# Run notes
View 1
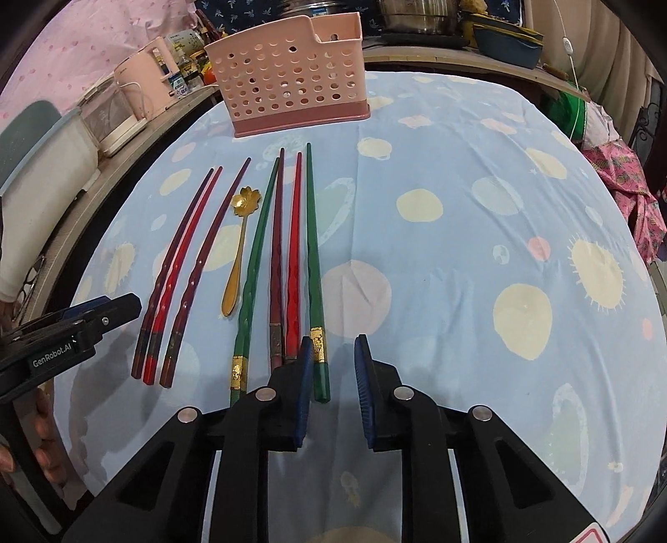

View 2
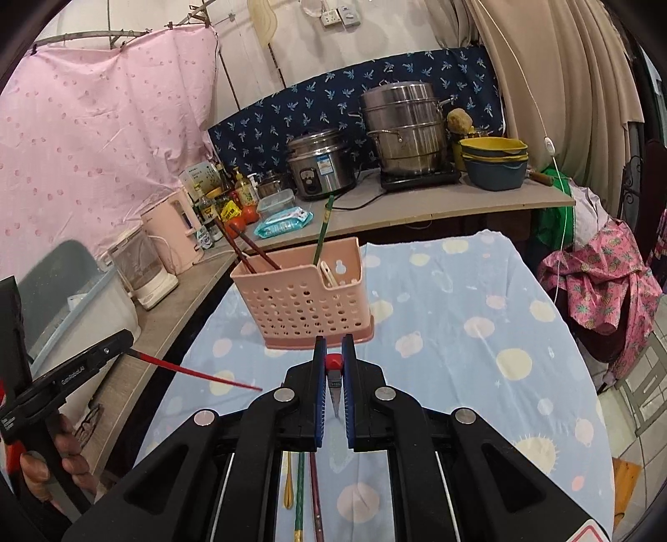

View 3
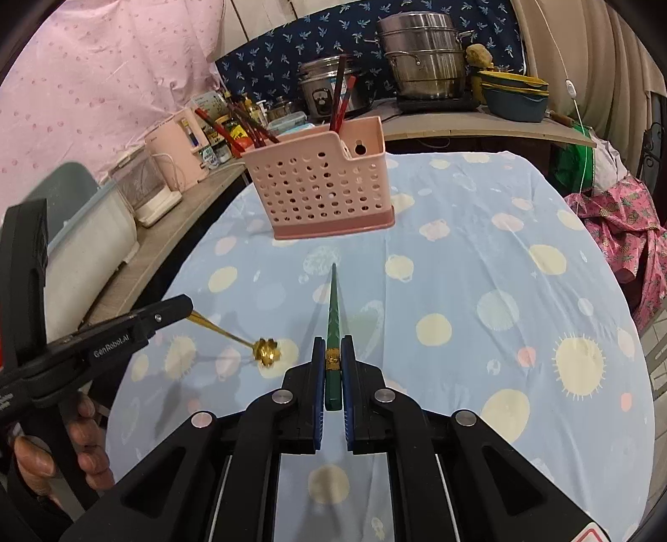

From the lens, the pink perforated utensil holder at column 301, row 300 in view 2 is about 35.1 centimeters away.
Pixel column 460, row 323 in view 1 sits 12.7 centimeters from the camera.
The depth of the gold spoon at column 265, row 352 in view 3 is 24.7 centimeters.
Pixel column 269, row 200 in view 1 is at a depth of 20.4 centimeters.
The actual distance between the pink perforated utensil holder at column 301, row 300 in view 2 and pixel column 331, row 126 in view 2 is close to 100.3 centimeters.
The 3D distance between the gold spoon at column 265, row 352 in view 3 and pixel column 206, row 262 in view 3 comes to 24.5 centimeters.
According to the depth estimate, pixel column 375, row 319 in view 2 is 41.7 centimeters from the camera.
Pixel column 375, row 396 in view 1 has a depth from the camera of 7.9 centimeters.
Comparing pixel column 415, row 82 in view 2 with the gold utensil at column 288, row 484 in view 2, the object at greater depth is pixel column 415, row 82 in view 2.
